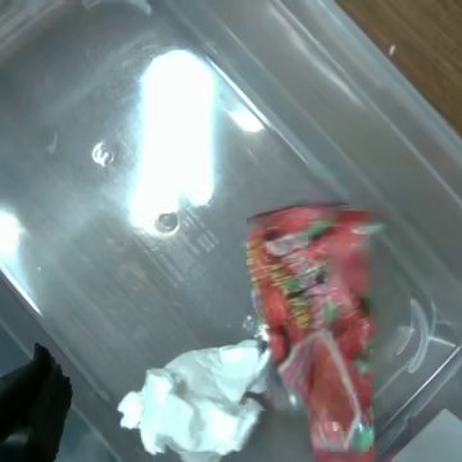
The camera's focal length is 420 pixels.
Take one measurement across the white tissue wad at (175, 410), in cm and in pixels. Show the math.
True size ≈ 6.0 cm
Edges: (120, 422), (245, 397)
Size in pixels = √((245 − 120)² + (422 − 397)²) = 127 px
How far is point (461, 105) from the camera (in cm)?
24.4
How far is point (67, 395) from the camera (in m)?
0.098
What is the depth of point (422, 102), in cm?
24.2
